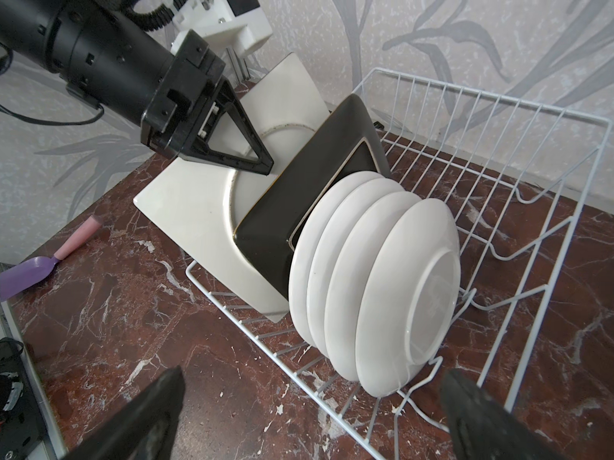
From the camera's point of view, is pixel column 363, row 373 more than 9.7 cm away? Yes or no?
yes
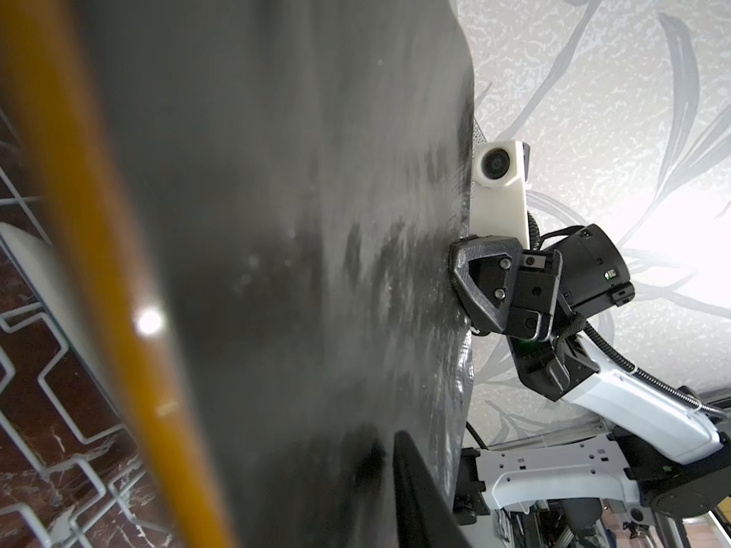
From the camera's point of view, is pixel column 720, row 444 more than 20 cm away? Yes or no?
yes
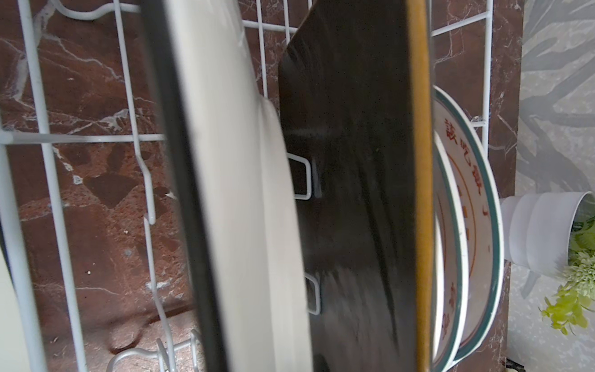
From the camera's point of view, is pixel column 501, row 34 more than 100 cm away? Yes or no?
no
